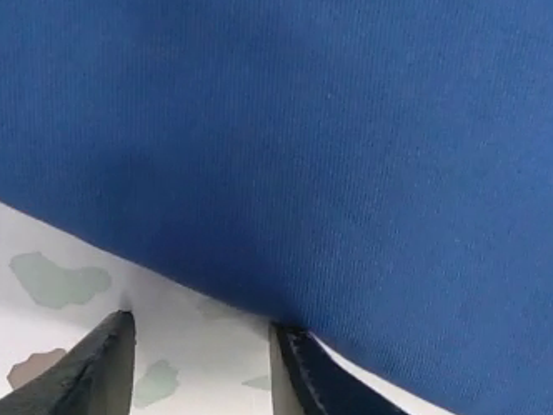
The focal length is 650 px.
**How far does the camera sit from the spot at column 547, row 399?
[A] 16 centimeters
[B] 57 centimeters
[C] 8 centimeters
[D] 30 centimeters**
A

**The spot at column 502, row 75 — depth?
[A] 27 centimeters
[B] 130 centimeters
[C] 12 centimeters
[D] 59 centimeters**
C

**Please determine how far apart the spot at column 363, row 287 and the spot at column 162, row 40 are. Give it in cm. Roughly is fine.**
6 centimeters

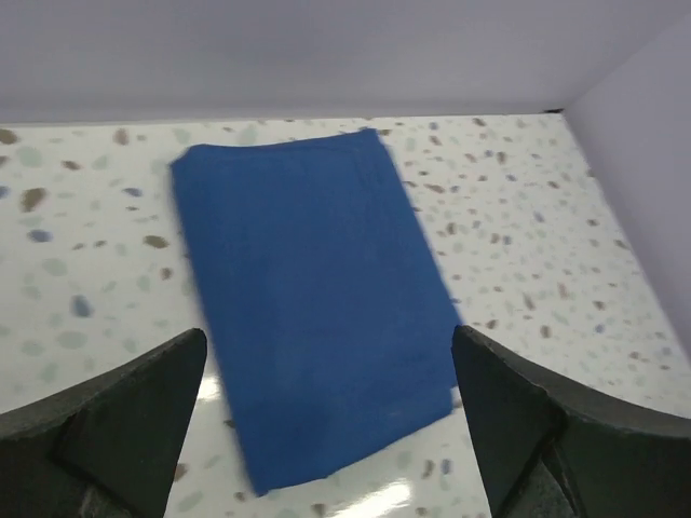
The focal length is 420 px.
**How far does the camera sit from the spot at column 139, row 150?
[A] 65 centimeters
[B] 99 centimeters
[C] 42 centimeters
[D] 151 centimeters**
C

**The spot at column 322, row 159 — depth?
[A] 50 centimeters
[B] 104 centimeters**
A

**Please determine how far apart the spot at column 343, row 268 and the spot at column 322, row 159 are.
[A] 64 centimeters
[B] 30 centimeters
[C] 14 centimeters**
C

